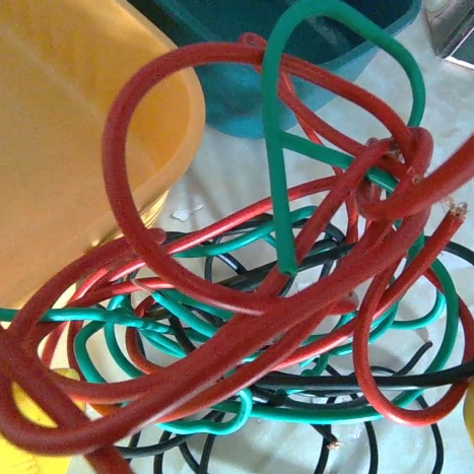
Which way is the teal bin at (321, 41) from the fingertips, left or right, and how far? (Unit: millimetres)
34 millimetres right, roughly.
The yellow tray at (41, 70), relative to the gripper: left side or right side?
Hmm, left.
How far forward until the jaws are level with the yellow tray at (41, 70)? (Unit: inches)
5.9 inches or so.
